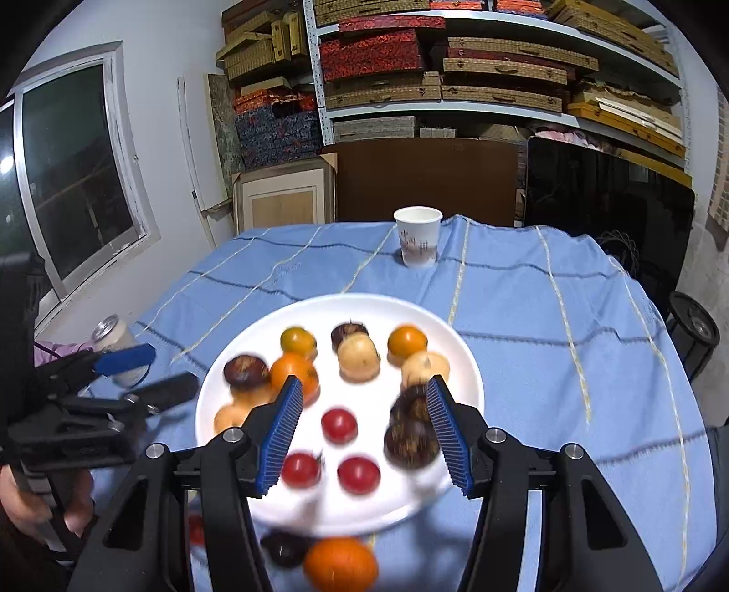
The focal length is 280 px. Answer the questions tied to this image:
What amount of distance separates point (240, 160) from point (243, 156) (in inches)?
1.26

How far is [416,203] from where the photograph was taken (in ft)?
3.895

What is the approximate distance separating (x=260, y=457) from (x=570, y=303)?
41.3 cm

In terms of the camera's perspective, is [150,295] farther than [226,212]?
No

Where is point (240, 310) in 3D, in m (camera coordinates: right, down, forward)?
(-0.191, 0.000, 0.396)

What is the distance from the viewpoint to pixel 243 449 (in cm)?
7.1

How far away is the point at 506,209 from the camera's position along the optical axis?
1065mm

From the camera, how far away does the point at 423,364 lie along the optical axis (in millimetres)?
232

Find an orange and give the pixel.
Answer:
(340, 565)

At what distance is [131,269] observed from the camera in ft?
3.199

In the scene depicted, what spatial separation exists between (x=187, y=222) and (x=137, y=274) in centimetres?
39.7

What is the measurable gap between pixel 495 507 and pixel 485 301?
0.334 m

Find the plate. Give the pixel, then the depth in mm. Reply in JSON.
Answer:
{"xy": [365, 314], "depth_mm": 322}

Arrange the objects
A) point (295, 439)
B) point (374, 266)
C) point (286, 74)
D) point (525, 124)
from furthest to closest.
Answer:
1. point (286, 74)
2. point (525, 124)
3. point (374, 266)
4. point (295, 439)

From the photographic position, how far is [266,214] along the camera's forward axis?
1.376 meters

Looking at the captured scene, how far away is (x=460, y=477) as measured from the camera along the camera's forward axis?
0.070 metres

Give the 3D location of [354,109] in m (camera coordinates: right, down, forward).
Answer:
(-0.053, -0.921, 1.050)

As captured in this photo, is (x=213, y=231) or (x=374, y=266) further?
(x=213, y=231)

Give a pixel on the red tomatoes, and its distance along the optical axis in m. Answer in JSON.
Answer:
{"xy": [340, 426], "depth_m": 0.203}

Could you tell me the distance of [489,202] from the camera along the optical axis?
107.8 centimetres
